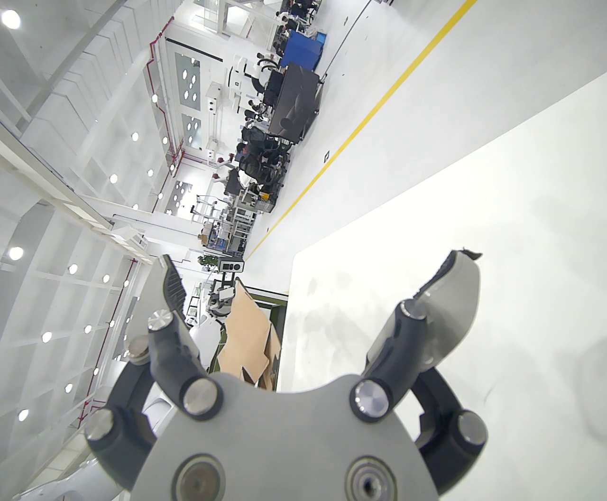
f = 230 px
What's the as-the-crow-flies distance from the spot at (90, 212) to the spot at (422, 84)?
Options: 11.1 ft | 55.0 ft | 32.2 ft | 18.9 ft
18.9 ft

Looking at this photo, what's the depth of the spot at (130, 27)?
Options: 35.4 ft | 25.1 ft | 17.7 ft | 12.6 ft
12.6 ft

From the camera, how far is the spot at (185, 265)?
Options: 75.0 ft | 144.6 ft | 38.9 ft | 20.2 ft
20.2 ft

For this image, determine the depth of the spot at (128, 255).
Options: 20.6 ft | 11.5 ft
20.6 ft

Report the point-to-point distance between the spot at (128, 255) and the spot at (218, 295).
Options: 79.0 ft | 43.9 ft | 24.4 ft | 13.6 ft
24.4 ft

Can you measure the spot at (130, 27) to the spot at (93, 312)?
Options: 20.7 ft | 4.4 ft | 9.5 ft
20.7 ft

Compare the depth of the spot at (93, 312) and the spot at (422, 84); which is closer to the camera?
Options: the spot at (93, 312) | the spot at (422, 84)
the spot at (422, 84)

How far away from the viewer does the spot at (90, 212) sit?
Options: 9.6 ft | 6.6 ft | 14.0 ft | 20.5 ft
14.0 ft

